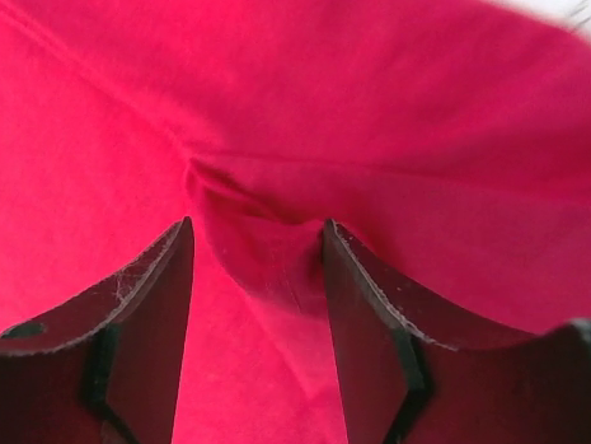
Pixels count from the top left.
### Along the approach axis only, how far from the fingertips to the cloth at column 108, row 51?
6.5 cm

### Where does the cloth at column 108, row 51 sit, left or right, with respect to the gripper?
left

